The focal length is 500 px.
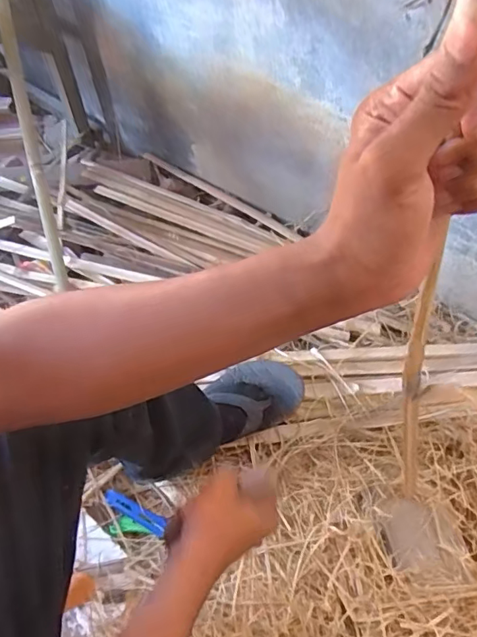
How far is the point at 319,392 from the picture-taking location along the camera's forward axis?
83.5cm

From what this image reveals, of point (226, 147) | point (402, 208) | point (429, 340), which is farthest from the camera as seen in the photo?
point (226, 147)

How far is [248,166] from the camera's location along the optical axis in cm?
102.7

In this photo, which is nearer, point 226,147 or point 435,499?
point 435,499

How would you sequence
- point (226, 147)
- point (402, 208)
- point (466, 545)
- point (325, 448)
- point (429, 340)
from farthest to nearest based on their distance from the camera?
point (226, 147), point (429, 340), point (325, 448), point (466, 545), point (402, 208)

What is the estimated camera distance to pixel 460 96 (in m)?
0.18

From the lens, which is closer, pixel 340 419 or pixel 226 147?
pixel 340 419

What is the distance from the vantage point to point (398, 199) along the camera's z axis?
0.20 metres

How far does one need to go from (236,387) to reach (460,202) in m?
0.62

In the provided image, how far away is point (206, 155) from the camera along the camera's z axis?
109.4 centimetres

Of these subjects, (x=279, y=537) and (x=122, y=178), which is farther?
(x=122, y=178)

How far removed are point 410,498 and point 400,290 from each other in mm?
576

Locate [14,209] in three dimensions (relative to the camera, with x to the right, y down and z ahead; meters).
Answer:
(-0.469, -0.229, 1.057)

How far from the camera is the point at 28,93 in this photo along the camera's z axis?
1.25m

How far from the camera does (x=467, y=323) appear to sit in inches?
34.38

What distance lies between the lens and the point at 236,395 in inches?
31.42

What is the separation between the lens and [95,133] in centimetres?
123.7

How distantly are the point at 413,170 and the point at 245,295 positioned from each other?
10.3 cm

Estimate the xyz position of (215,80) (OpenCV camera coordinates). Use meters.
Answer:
(-0.041, -0.422, 0.894)

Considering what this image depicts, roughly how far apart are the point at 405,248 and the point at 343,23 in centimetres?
57.6

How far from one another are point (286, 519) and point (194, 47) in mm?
790

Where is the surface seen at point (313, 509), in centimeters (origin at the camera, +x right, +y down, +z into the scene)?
(11.2, 28.5, 74.5)

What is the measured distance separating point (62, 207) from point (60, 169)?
132mm
